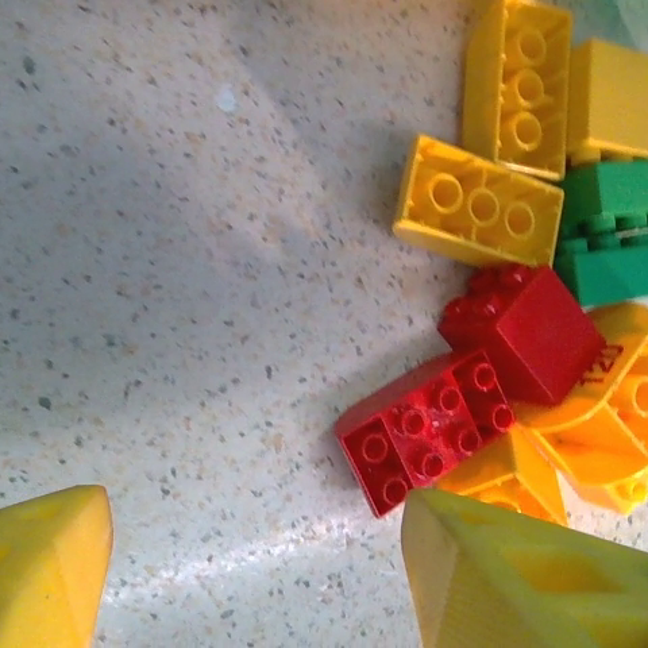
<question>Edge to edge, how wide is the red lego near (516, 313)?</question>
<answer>2.0 inches</answer>
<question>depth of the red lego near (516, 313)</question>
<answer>6.9 inches</answer>
